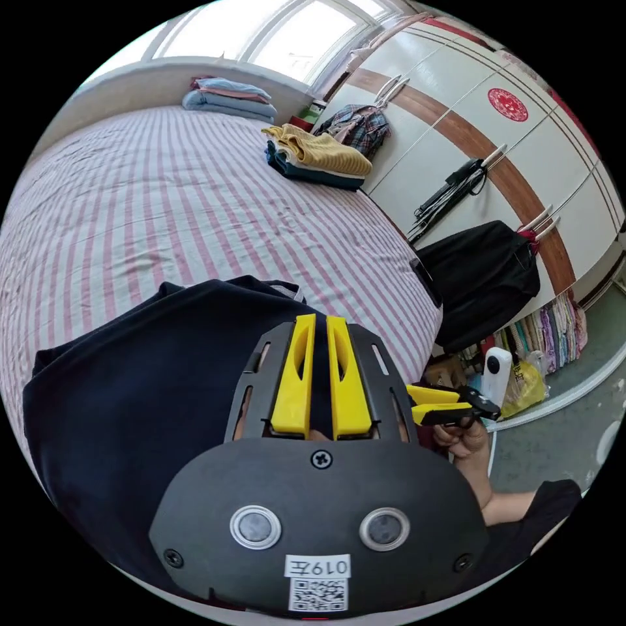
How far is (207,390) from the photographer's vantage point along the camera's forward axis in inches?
6.98

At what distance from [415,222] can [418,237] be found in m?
0.130

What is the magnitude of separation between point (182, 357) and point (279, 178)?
61.3 centimetres

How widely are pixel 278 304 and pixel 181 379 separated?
158 millimetres

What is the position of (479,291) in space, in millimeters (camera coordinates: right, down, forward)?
(1248, -199, 1059)

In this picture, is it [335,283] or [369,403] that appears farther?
[335,283]

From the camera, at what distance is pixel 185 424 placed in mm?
148

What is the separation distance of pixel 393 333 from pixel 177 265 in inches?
17.76

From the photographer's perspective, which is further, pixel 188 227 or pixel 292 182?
pixel 292 182

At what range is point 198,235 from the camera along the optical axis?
271 mm

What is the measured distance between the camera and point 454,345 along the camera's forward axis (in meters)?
1.260

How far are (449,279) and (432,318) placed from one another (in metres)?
0.886

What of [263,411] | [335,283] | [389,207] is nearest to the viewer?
[263,411]

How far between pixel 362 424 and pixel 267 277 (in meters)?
0.290

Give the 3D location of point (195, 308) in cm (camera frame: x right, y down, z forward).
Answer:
(-14.6, -1.0, 19.4)

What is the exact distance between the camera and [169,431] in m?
0.135

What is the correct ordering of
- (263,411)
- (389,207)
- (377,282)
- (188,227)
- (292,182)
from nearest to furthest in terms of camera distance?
(263,411) < (188,227) < (377,282) < (292,182) < (389,207)

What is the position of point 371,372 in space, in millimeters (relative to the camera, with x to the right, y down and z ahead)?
(26, 26, 82)

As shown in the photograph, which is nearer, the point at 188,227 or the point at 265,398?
the point at 265,398

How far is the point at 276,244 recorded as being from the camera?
354mm

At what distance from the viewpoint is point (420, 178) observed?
1.115 m

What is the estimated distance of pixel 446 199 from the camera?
3.407 feet

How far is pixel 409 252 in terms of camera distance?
73.1 cm
